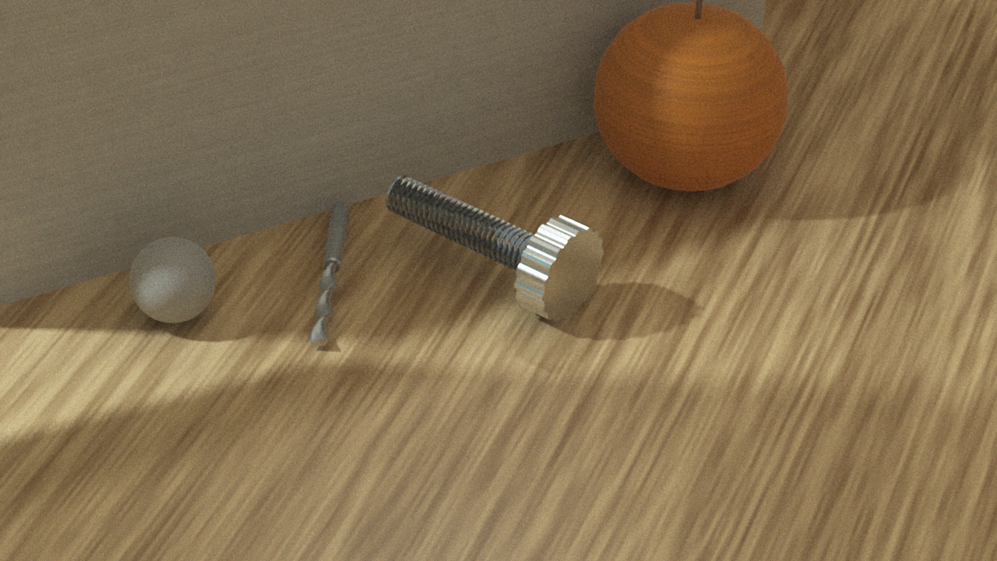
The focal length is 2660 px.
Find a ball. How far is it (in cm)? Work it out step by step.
Position in the image: (172, 280)
Edge pixels: (129, 280), (215, 280)
Apparent span = 215 − 129 = 86 px
Real span ≈ 3.2 cm
Distance from the camera = focal length × real span / apparent span = 2660 × 3.2 / 86 = 99.0 cm
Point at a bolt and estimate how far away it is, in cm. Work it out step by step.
Position in the image: (537, 260)
Edge pixels: (387, 190), (594, 284)
Apparent span = √((594 − 387)² + (284 − 190)²) = 227 px
Real span ≈ 9.2 cm
Distance from the camera = focal length × real span / apparent span = 2660 × 9.2 / 227 = 107.8 cm
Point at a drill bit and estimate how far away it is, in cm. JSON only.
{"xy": [329, 271], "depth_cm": 102.3}
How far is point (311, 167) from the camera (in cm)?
105.4
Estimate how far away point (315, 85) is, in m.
1.033
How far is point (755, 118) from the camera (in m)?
1.054
